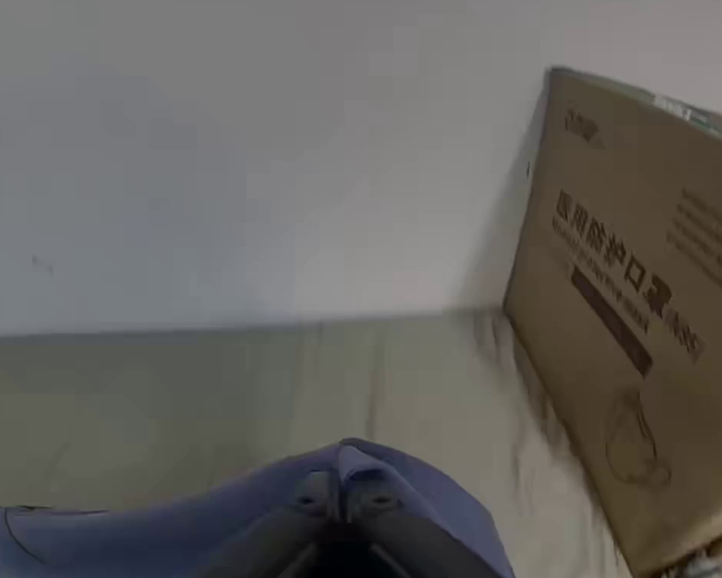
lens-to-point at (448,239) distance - 780 millimetres
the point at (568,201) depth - 628 millimetres
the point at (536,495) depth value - 531 millimetres
